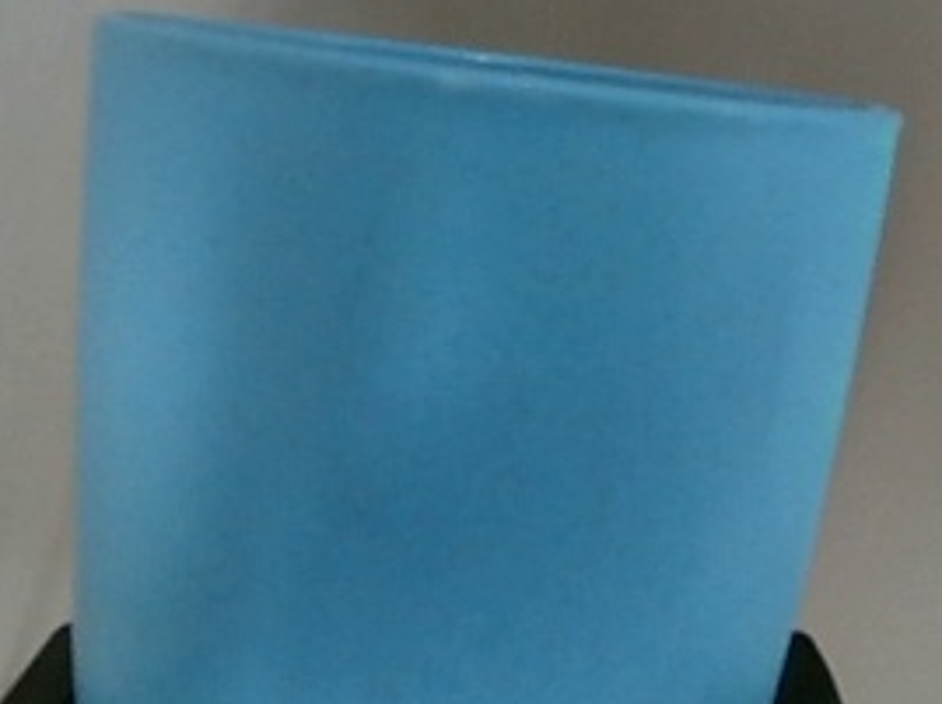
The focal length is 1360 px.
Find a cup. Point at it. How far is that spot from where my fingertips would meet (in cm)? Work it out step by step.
Where the fingertips would meet: pixel (433, 679), depth ~ 16.4 cm
Cup: pixel (474, 341), depth ~ 9.6 cm
Ahead = object depth - fingertip depth = 9.6 - 16.4 = -6.8 cm
Right of the fingertips ~ 0.7 cm
Down from the fingertips ~ -5.0 cm
Distance = sqrt(ahead**2 + right**2 + down**2) = sqrt((-6.8)**2 + 0.7**2 + (-5.0)**2) = 8.5 cm
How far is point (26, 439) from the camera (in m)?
0.461
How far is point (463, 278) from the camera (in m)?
0.095
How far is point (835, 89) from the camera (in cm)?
49.4
